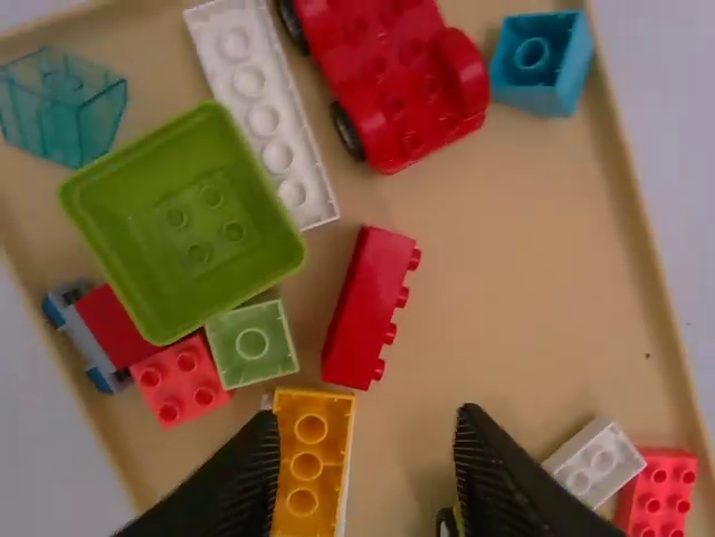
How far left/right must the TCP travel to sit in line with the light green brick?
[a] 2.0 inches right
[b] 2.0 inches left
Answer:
b
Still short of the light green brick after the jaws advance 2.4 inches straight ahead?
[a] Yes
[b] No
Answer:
a
